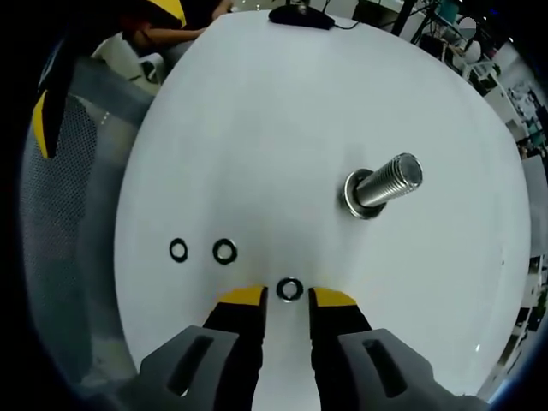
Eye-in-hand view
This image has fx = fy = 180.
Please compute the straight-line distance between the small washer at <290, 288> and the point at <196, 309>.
7.9 cm
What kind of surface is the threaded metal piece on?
It is on a smooth white tabletop.
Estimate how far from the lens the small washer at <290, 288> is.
12.4 cm
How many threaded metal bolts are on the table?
Just one.
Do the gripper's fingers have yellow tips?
Yes, they do.
